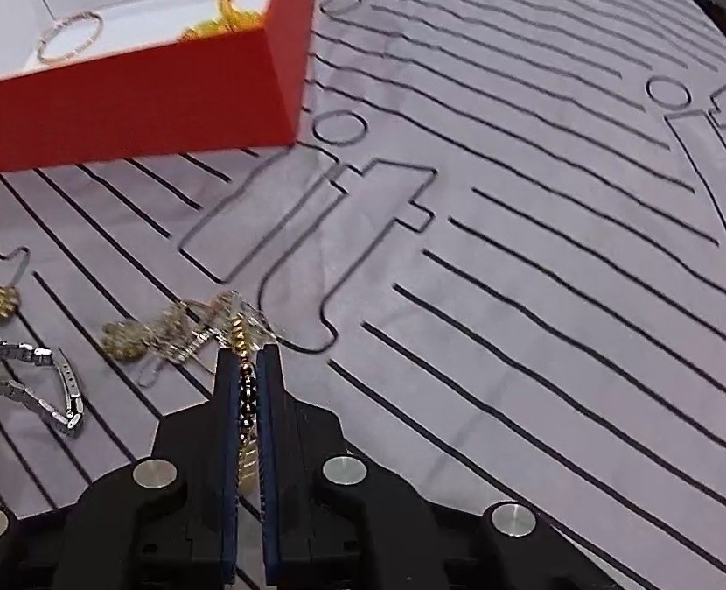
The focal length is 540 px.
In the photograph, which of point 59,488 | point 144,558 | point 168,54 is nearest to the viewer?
point 144,558

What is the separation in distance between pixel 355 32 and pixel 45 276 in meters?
0.213

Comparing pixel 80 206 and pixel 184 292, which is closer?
pixel 184 292

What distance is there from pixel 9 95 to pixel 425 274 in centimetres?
20.9

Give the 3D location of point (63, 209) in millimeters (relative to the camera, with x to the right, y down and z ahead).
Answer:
(-148, -41, 238)

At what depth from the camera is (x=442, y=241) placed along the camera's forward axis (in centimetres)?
21.2

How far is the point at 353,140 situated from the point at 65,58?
0.771 ft

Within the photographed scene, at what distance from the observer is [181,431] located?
9.2cm

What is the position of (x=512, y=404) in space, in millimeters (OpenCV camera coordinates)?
(52, 38, 178)

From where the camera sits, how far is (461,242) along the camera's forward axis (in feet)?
0.689

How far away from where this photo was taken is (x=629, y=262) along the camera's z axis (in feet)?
0.647

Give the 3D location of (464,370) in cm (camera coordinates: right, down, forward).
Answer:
(3.6, 2.6, 18.6)

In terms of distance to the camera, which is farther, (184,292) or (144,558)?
(184,292)

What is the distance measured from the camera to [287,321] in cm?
20.1

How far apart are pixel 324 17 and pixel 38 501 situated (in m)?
0.297

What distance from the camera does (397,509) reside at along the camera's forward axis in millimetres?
76

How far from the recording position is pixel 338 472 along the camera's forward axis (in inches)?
3.23

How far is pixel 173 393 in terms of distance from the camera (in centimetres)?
19.1

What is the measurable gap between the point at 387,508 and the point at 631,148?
214mm

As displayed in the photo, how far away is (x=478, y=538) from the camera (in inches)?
2.98

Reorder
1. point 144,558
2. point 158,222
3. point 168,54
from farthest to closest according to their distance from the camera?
point 158,222
point 168,54
point 144,558

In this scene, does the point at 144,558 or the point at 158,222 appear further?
the point at 158,222

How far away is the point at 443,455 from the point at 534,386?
1.55 inches
